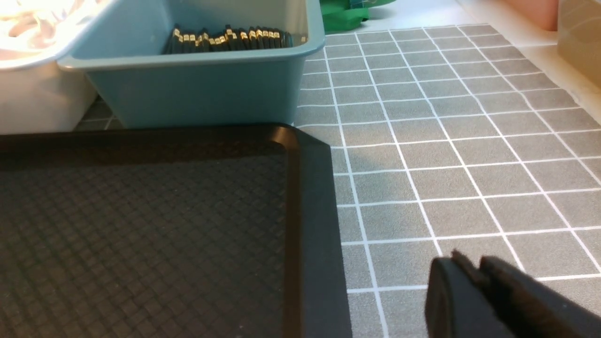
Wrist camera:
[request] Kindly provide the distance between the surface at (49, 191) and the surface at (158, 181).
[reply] 9.0 centimeters
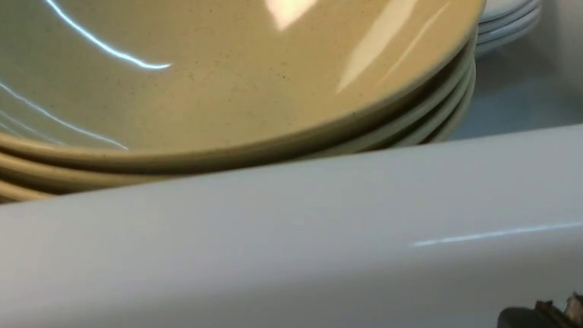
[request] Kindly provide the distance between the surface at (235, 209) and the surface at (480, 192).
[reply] 4.9 centimeters
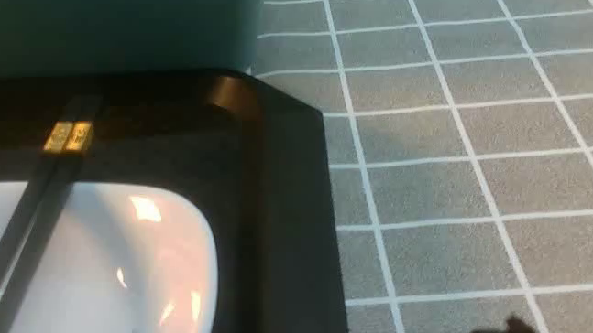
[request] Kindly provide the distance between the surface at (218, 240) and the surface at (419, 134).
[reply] 11.4 centimeters
